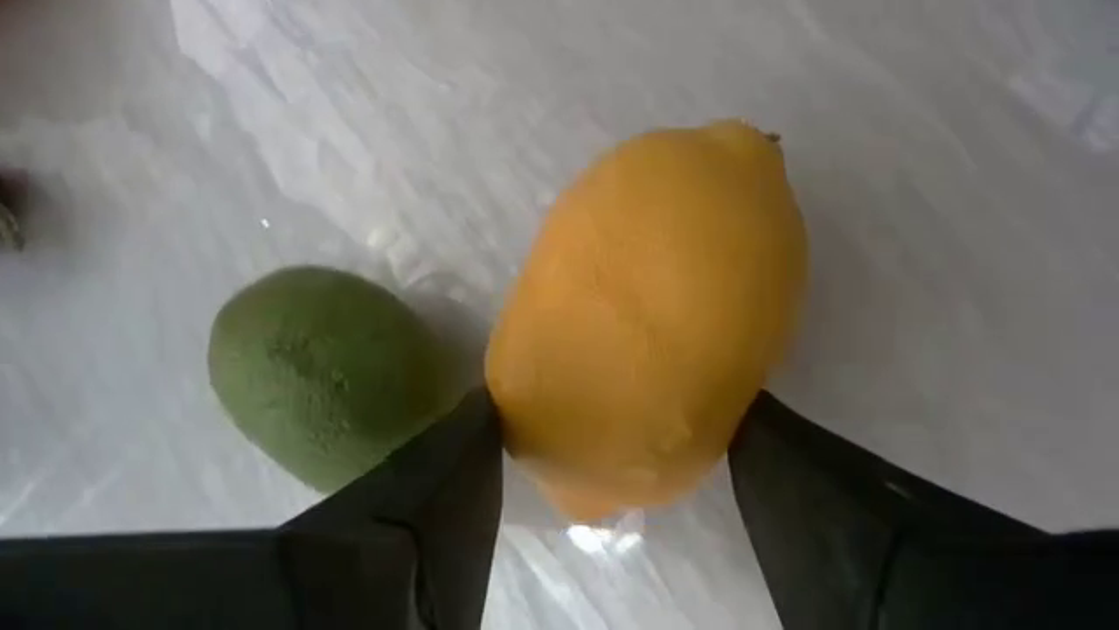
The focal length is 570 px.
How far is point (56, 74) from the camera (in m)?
0.175
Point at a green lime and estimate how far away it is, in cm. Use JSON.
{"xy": [315, 378], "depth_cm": 10.6}
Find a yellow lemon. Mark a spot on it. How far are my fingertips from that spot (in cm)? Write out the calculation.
Where the fingertips would meet: pixel (617, 419), depth: about 11.0 cm
Yellow lemon: pixel (647, 333), depth: about 8.3 cm
Forward = object depth - fingertip depth = 8.3 - 11.0 = -2.7 cm
Right of the fingertips: about 0.2 cm
Down from the fingertips: about -1.7 cm
Distance = sqrt(forward^2 + right^2 + down^2) = sqrt((-2.7)^2 + 0.2^2 + (-1.7)^2) = 3.2 cm
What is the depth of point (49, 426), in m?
0.169
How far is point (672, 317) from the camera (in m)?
0.082
